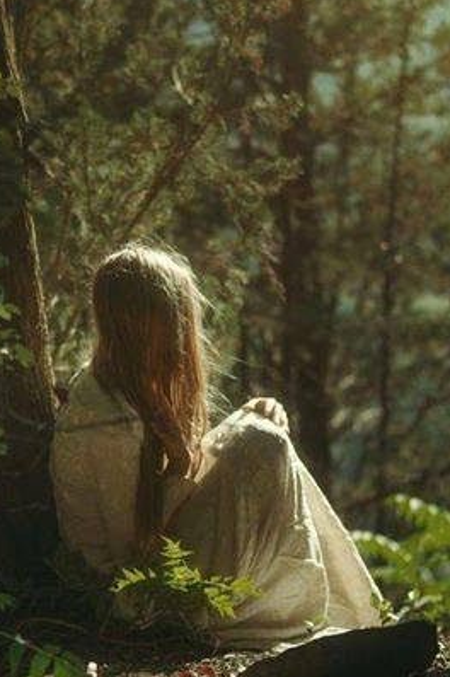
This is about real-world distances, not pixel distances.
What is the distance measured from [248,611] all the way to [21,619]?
0.95m

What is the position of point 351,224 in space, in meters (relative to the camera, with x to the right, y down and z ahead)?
(1.44, -1.29, 20.75)

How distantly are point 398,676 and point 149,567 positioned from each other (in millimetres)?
1429

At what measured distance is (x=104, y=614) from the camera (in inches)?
292

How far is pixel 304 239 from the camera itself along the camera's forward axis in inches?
714

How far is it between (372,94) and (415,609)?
1014cm

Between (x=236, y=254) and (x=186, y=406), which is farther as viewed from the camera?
(x=236, y=254)

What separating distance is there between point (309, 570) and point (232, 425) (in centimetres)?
70

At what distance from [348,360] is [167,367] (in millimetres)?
13545

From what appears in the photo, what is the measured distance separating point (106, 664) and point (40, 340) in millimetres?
1537

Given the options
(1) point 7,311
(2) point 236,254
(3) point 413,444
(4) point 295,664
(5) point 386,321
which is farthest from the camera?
(3) point 413,444

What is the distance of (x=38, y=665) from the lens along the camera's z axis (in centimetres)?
453

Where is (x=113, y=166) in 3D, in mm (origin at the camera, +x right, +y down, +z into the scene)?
(-619, -953, 10130)

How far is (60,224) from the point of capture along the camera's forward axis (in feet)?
31.4

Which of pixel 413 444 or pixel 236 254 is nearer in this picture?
pixel 236 254

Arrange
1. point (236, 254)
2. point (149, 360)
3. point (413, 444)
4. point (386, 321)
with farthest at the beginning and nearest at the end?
point (413, 444), point (386, 321), point (236, 254), point (149, 360)

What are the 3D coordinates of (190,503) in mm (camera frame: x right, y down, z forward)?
(-147, 697, 7635)

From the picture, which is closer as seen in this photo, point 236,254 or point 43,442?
point 43,442

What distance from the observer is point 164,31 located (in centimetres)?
1487

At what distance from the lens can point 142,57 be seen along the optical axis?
41.6 ft

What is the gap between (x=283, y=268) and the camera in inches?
667

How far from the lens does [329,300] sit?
62.7 ft

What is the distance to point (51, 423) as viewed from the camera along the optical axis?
7704 millimetres
